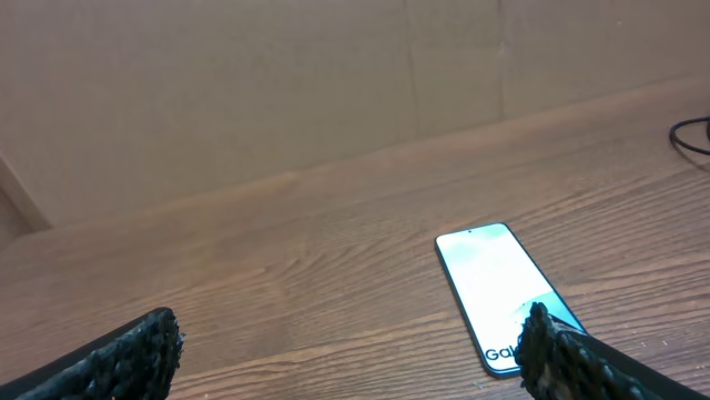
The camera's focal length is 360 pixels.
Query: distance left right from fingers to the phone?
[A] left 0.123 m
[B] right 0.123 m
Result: B
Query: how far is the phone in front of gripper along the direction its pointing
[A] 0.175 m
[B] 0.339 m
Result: A
